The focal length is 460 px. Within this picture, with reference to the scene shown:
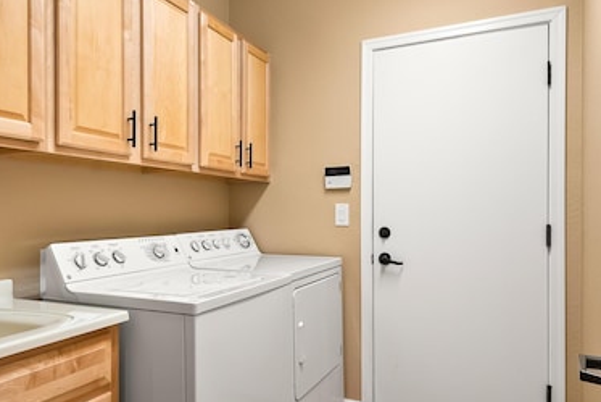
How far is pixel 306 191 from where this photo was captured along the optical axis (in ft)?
9.21

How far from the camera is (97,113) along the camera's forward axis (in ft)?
5.34

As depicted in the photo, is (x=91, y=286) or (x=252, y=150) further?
(x=252, y=150)

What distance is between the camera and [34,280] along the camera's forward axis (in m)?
1.73

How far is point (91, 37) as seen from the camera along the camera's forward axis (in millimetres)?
1605

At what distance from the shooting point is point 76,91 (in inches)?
60.9

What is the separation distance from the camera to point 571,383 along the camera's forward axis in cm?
228

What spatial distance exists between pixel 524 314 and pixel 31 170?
2.33 metres

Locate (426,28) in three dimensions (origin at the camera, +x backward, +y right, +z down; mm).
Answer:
(-2567, 666, -927)

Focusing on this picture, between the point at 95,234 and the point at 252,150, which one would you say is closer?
the point at 95,234

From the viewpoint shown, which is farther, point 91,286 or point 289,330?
point 289,330

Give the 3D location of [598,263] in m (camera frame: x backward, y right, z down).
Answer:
(-1.76, 1.07, 0.23)

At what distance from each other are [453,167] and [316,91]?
35.9 inches

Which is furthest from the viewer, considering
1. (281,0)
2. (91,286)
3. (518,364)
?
(281,0)

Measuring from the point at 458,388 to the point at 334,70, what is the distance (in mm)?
1873

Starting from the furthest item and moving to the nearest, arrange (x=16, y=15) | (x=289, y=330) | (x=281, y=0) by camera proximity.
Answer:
1. (x=281, y=0)
2. (x=289, y=330)
3. (x=16, y=15)

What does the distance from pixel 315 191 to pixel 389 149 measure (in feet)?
1.62

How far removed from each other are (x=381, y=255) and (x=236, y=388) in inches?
50.7

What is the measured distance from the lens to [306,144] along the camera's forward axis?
2.82 meters

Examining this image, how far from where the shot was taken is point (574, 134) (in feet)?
7.49

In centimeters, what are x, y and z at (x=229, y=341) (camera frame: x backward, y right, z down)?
(-152, -24, 47)

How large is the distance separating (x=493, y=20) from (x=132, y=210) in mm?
2043

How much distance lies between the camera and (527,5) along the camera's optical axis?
239 cm
